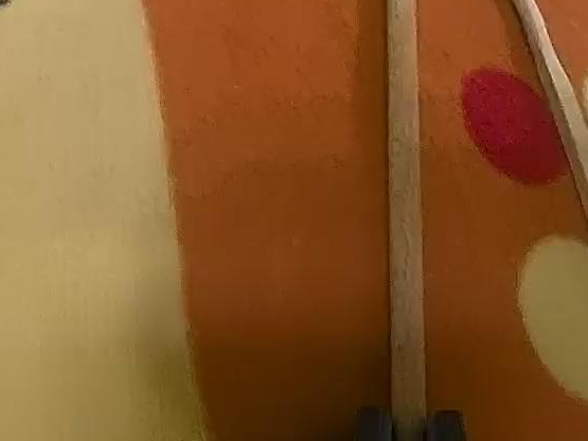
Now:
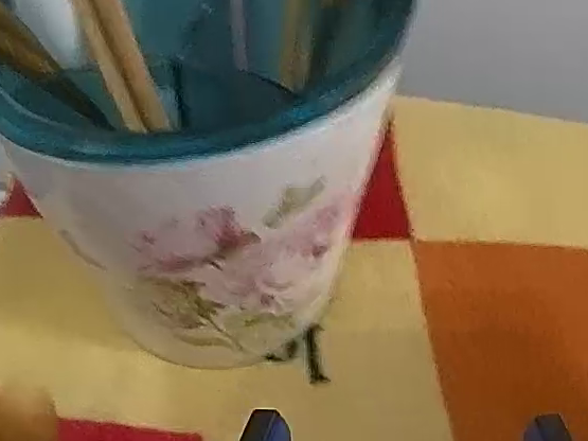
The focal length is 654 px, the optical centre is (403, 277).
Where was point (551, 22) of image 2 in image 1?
out of view
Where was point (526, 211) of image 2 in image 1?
out of view
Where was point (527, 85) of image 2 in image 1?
out of view
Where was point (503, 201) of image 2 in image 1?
out of view
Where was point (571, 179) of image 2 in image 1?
out of view
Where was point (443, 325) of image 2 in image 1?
out of view
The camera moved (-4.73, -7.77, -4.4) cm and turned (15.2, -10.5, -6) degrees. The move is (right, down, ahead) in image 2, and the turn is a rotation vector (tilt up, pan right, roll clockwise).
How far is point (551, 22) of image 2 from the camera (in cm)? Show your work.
Same point in image 1: out of view, so can't triangulate
Estimated depth ≈ 51.3 cm
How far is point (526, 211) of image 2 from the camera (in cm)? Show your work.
Same point in image 1: out of view, so can't triangulate
Estimated depth ≈ 27.8 cm
